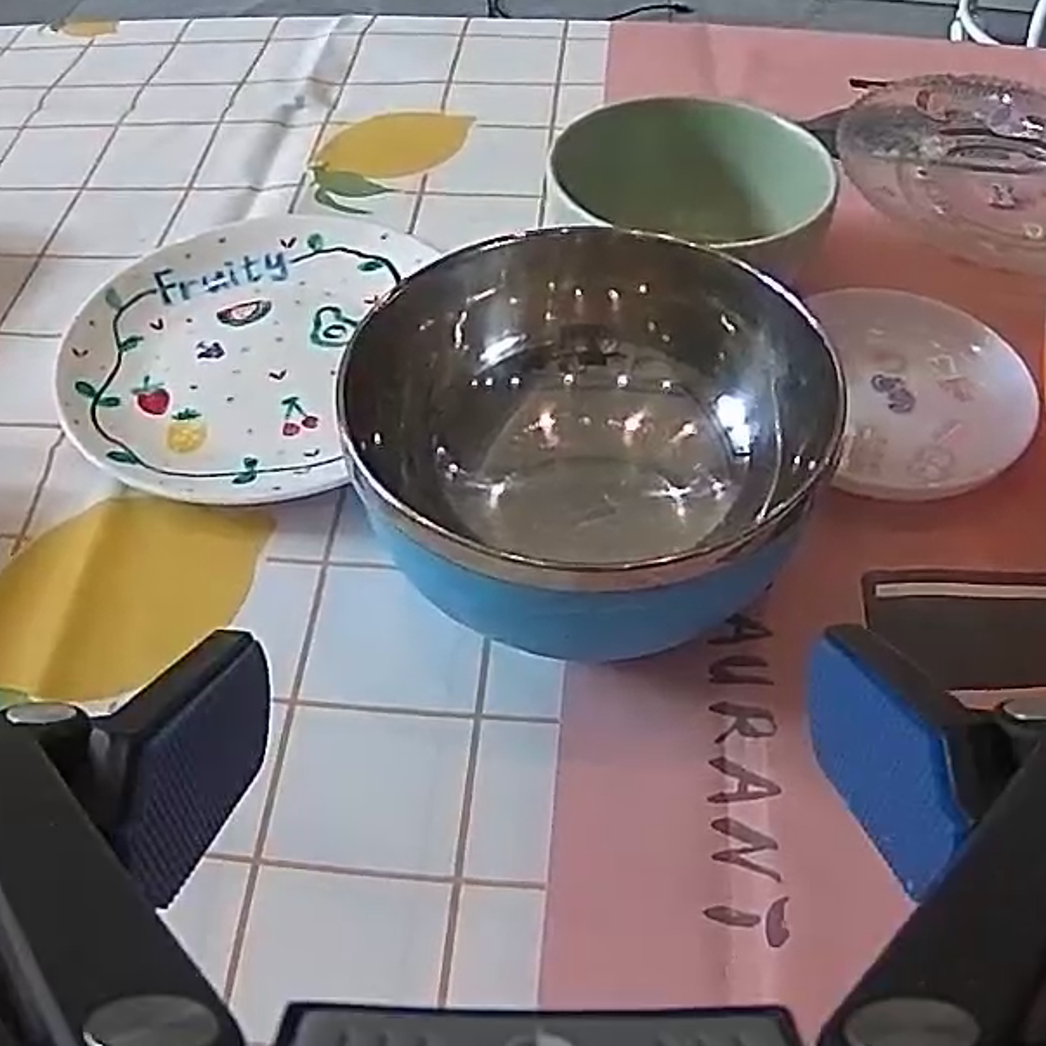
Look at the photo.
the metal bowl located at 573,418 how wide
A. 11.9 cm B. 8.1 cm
A
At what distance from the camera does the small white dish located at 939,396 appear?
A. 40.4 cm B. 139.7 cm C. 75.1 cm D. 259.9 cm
A
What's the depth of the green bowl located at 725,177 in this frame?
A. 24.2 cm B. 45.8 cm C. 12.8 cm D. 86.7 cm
B
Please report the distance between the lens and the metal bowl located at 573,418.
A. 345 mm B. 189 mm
A
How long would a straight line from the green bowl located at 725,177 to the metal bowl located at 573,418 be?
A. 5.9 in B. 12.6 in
A
